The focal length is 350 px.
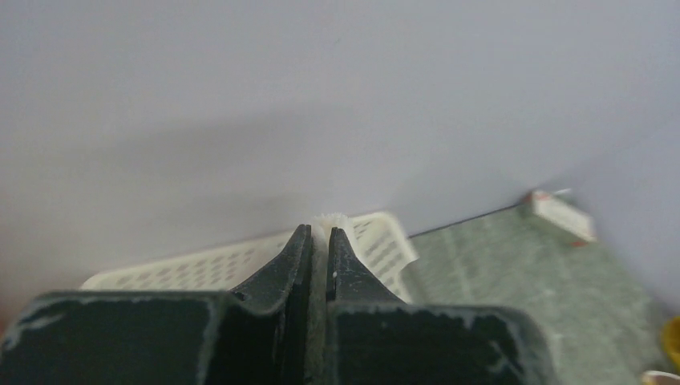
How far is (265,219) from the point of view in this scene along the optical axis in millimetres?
295

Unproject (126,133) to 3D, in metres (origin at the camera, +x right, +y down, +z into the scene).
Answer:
(-0.103, -0.029, 0.166)

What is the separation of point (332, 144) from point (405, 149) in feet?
0.252

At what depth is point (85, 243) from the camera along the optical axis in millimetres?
225

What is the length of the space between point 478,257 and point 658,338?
31.9cm

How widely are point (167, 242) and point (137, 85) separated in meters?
0.151

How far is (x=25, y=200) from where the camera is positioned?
0.176 metres

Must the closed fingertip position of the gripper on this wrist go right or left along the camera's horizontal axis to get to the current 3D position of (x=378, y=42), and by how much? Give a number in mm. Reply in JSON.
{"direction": "right", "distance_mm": 27}

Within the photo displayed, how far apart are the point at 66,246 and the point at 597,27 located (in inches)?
15.75

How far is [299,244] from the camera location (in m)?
0.118

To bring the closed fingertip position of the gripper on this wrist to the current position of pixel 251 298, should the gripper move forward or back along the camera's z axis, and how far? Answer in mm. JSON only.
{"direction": "back", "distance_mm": 73}

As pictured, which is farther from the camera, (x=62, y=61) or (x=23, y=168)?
(x=23, y=168)

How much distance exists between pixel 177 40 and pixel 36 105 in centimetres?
6.2

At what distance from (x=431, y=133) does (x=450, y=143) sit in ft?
0.129

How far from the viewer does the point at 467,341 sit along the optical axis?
1.25 inches

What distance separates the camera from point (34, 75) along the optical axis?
0.420 ft

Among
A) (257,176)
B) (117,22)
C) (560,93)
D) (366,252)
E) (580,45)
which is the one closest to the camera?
(117,22)

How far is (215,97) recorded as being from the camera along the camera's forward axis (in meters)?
0.169

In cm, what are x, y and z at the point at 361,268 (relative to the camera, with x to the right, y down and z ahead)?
(0.6, 2.1, 9.8)

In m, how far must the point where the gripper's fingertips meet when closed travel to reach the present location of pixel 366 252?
0.277

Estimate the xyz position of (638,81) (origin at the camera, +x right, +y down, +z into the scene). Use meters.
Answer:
(0.326, -0.123, 0.372)

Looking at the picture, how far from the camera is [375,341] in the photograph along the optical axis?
0.104 ft

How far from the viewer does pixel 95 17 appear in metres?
0.120

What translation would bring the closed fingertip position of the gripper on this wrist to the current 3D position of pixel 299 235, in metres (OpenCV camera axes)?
(-0.009, -0.002, -0.020)

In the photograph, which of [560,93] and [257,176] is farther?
[560,93]

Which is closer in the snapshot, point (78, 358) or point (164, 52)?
point (78, 358)

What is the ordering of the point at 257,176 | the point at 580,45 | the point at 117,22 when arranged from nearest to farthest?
the point at 117,22 < the point at 257,176 < the point at 580,45
